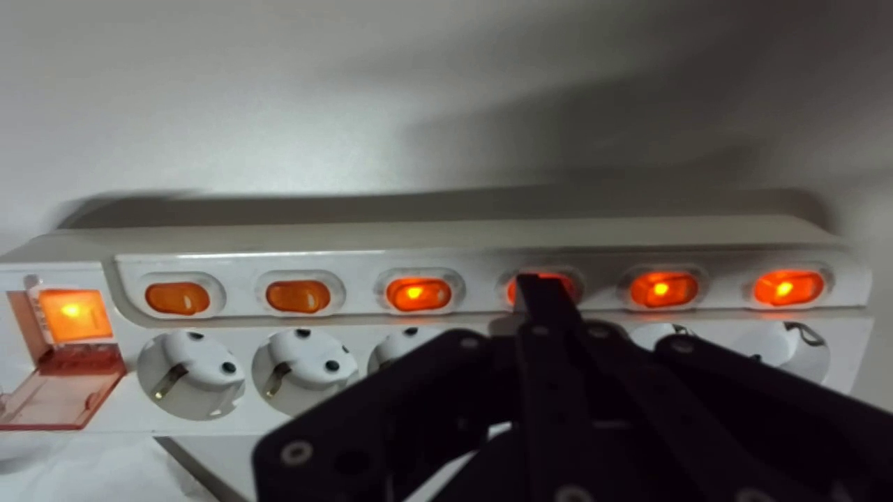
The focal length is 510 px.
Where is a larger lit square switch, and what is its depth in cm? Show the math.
Pixel: (74, 316)
Opposite edges: (42, 317), (106, 312)
Size in the image = sqrt((106 - 42)^2 + (317 - 312)^2) = 64 px
Actual size: about 2.3 cm
Distance from the camera = focal length * actual size / size in the image = 510 * 2.3 / 64 = 18.3 cm
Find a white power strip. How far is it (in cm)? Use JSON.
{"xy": [446, 236], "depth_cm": 18.3}
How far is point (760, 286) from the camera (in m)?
0.175
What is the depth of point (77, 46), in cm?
17.9
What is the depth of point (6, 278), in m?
0.174
